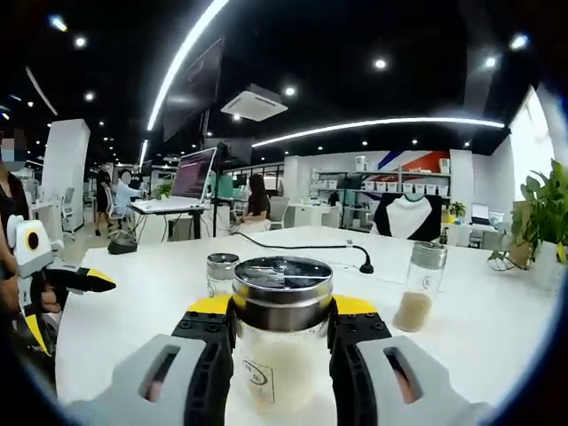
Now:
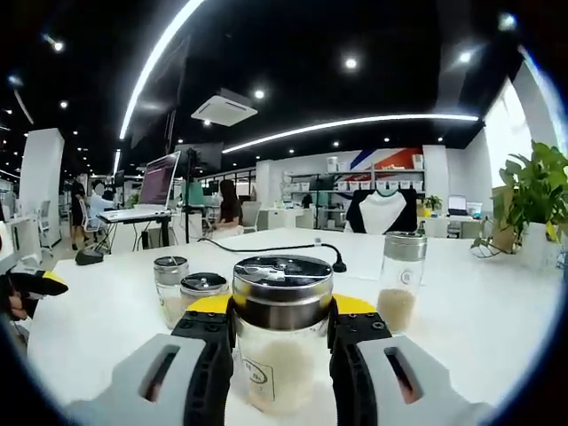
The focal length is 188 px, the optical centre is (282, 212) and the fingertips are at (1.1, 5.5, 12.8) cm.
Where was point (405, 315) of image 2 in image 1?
[422, 317]
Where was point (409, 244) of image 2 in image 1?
[432, 254]
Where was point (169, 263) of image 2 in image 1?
[222, 259]
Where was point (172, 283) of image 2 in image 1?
[223, 278]
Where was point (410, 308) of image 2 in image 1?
[427, 311]
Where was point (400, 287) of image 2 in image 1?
[421, 292]
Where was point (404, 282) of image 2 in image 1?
[424, 287]
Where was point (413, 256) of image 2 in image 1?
[434, 265]
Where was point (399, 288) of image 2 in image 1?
[420, 292]
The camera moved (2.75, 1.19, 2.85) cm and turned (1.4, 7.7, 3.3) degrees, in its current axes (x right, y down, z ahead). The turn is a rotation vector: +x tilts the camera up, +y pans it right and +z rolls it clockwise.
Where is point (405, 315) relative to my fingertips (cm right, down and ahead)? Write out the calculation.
In image 1: (422, 317)
Lens distortion: too large to triangulate
Depth ≈ 16.1 cm
Right of the camera ≈ 14.4 cm
Down from the camera ≈ 12.1 cm
From the fingertips = (right, down, depth) − fingertips = (14.4, 12.1, 16.1) − (1.1, 5.5, 12.8) = (13.3, 6.6, 3.3) cm
If I closed now, would that point be between the fingertips? no
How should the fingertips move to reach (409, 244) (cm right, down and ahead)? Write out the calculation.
In image 1: (432, 254)
Lens distortion: too large to triangulate
Depth ≈ 16.1 cm
Right of the camera ≈ 13.2 cm
Down from the camera ≈ 3.3 cm
From the fingertips = (right, down, depth) − fingertips = (13.2, 3.3, 16.1) − (1.1, 5.5, 12.8) = (12.1, -2.2, 3.3) cm
If I closed now, would that point be between the fingertips? no
